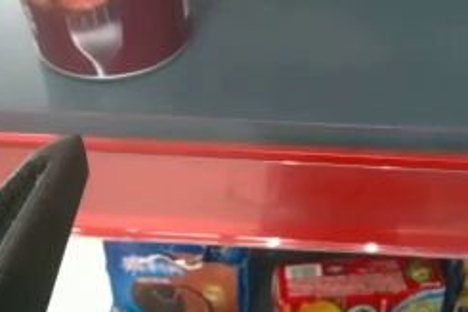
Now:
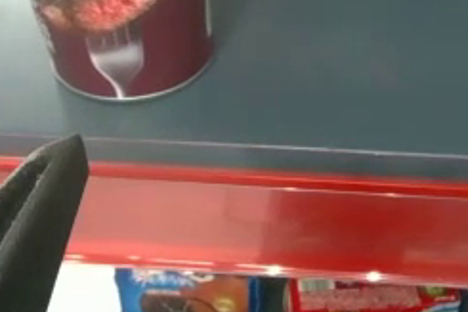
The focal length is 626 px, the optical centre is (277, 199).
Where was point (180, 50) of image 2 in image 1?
[158, 29]
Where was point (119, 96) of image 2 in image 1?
[100, 75]
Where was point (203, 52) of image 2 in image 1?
[181, 32]
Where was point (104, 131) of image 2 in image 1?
[85, 106]
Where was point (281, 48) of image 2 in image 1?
[258, 30]
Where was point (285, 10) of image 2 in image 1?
out of view
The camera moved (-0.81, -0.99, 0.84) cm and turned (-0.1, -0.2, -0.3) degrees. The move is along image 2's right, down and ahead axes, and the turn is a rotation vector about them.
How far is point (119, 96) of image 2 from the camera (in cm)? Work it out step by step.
In image 1: (100, 75)
Lens distortion: small
Without the rotation = (100, 75) rotated by (0.1, 0.2, 0.3) degrees = (103, 73)
Shift in y = 73 - 96 = -23 px
Pixels from centre = 73 - 199 = -126 px
Depth = (focal length * move down - pixels from centre * move ahead) / shift = (626 * (-0.99) - (-126) * 0.84) / (-23) = (-619.74 - (-105.84)) / (-23) = -513.9 / (-23) = 22.3 cm
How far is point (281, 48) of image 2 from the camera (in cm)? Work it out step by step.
In image 1: (258, 30)
Lens distortion: small
Without the rotation = (258, 30) rotated by (0.1, 0.2, 0.3) degrees = (261, 29)
Shift in x = 261 - 281 = -20 px
Pixels from centre = 261 - 277 = -16 px
Depth = (focal length * move right - pixels from centre * move ahead) / shift = (626 * (-0.81) - (-16) * 0.84) / (-20) = (-507.06 - (-13.44)) / (-20) = -493.62 / (-20) = 24.7 cm
